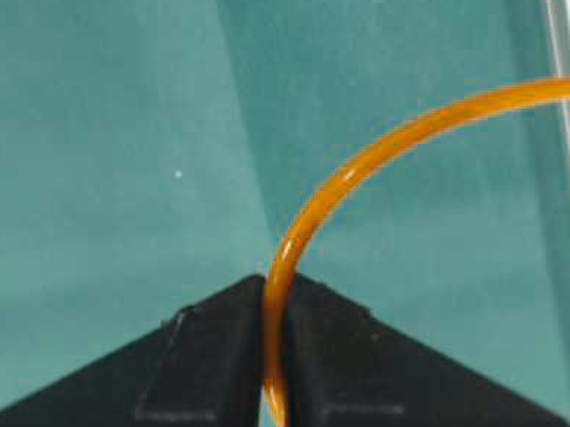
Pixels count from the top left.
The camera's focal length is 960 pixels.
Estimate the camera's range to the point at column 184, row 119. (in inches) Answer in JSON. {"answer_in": 11.4}
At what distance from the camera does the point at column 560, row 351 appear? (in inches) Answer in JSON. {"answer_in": 12.0}
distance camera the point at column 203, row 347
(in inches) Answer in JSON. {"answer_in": 4.1}
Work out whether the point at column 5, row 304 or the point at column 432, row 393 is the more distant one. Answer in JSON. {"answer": "point at column 5, row 304"}
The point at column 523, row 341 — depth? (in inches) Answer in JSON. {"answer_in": 12.0}
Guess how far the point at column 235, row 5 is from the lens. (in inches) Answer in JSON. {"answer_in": 11.0}
